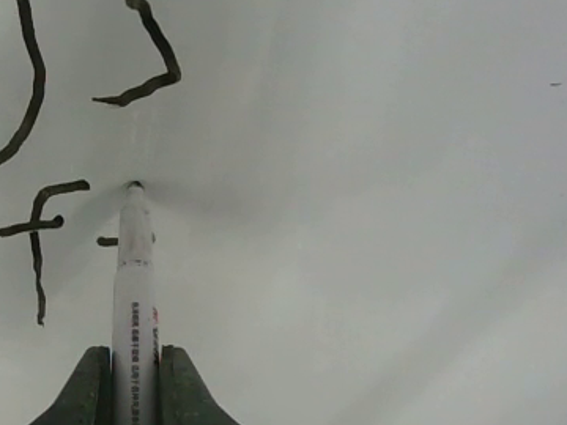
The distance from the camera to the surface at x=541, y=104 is 17.7 centimetres.
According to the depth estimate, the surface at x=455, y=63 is 16.6 centimetres from the camera.
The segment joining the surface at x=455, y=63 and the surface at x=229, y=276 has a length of 8.1 centimetres.
